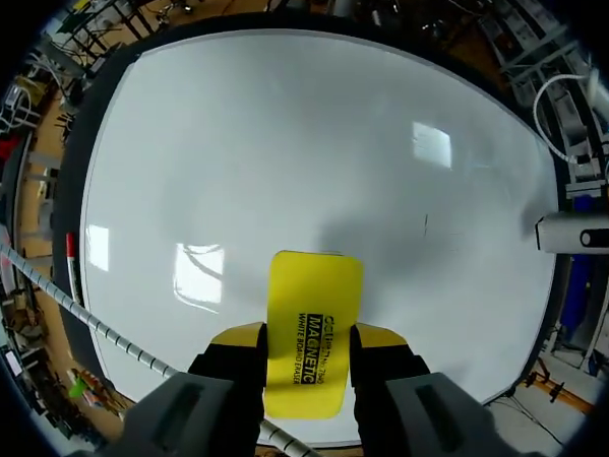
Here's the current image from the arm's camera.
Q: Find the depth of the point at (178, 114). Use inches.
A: 7.4 inches
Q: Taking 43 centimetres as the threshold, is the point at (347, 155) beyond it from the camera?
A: no
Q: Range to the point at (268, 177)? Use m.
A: 0.192 metres
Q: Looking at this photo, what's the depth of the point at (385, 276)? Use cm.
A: 19.5 centimetres
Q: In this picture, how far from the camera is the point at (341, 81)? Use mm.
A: 195 millimetres
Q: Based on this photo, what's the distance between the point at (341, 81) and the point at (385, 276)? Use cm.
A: 21.4 centimetres
